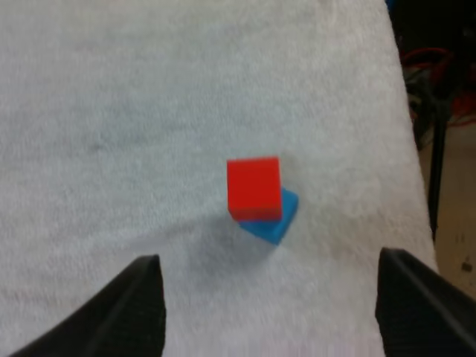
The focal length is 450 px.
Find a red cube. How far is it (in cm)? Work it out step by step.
Location: (253, 178)
Opposite edges: (253, 158), (255, 219)
Size in pixels = sqrt((255 - 253)^2 + (219 - 158)^2) = 61 px
True size ≈ 4.7 cm
Depth = focal length * true size / size in pixels = 450 * 4.7 / 61 = 34.7 cm
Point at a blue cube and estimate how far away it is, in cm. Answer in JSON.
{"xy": [271, 230], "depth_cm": 35.0}
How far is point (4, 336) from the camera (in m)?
0.372
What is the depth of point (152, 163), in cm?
41.5
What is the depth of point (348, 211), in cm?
39.1
